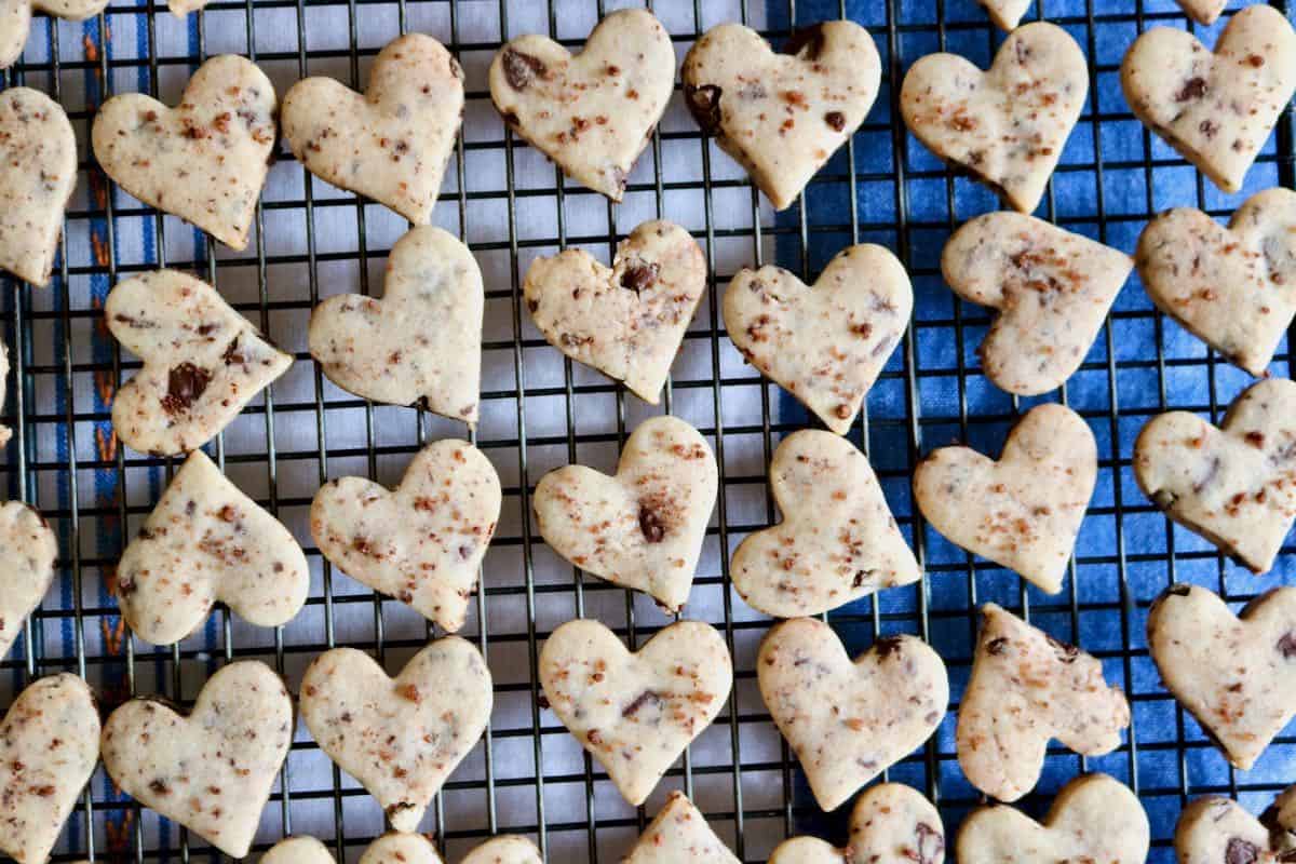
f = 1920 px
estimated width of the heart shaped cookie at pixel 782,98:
0.050 m
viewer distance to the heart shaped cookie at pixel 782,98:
0.502 m
